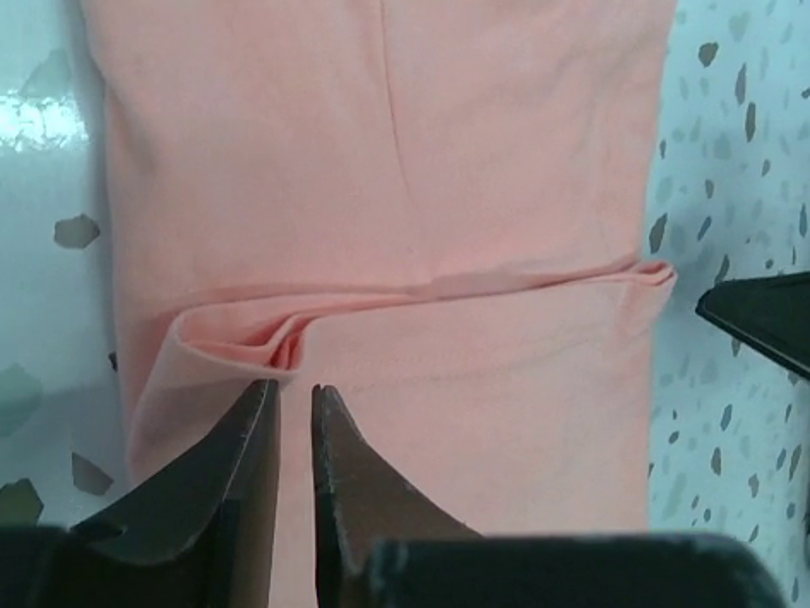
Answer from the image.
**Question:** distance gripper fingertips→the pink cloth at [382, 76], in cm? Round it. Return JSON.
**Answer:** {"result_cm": 10}

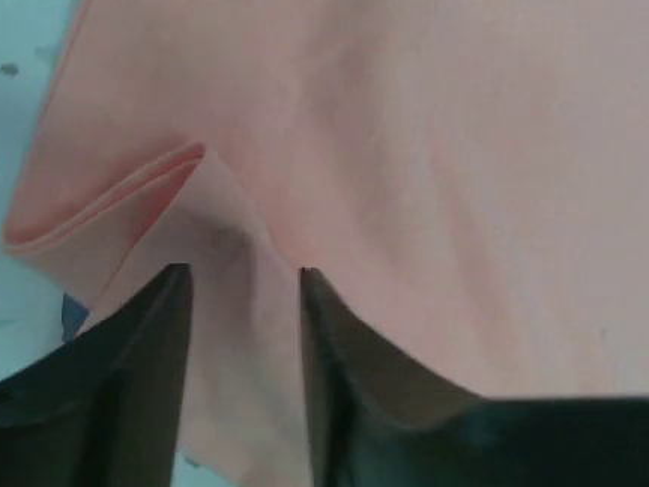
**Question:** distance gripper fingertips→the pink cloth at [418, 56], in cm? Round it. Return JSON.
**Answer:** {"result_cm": 10}

